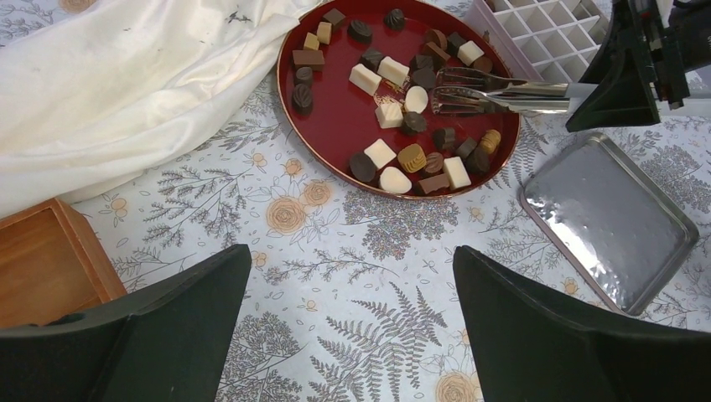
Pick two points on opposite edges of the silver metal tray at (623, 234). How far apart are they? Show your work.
True size ≈ 19.2 cm
Opposite edges: (552, 160), (667, 281)
Apparent size = √((667 - 552)² + (281 - 160)²) = 167 px
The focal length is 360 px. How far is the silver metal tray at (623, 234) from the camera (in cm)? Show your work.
Distance = focal length · true size / apparent size = 360 · 19.2 / 167 = 41.4 cm
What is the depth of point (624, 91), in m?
0.34
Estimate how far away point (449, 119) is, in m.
0.45
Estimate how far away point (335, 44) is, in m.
0.46
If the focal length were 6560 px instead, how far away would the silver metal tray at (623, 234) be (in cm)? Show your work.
Distance = focal length · true size / apparent size = 6560 · 19.2 / 167 = 754.2 cm
